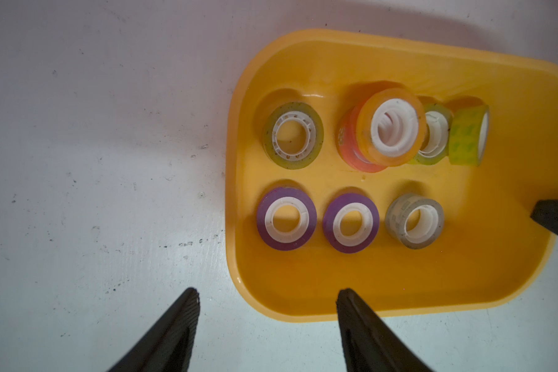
| three-part TCP move to the slim purple roll seen at (279, 192) (cm; count right and down and forward as positive) | [1, 0, 9] |
